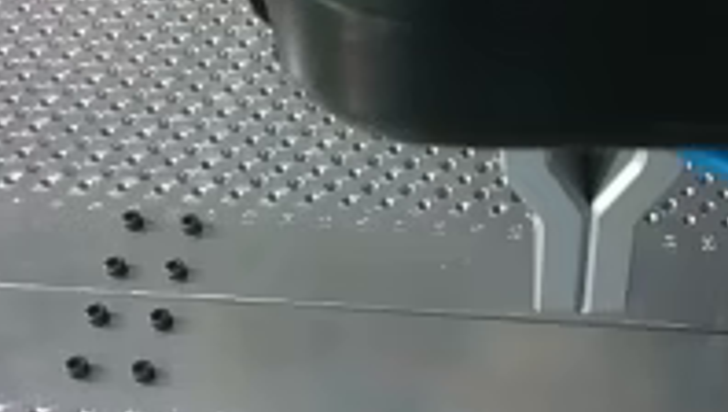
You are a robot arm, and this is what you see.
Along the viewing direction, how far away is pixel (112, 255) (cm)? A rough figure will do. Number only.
58
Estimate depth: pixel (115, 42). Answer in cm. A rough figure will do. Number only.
69
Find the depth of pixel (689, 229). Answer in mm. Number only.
565
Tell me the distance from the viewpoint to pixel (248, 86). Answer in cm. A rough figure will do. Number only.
66
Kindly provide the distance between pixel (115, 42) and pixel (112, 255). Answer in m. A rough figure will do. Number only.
0.17
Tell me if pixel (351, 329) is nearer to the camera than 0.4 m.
no
